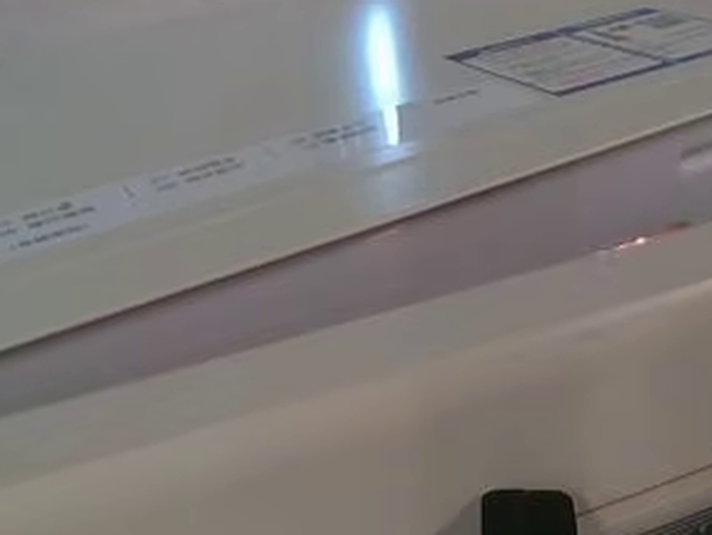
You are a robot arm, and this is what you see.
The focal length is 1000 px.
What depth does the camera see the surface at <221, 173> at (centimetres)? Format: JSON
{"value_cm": 25.7}

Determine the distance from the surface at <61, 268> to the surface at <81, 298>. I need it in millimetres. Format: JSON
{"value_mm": 17}

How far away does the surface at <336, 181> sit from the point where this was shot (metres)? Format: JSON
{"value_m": 0.242}

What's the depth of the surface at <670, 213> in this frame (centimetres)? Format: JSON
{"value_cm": 25.5}

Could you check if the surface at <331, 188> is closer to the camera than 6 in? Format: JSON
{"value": false}

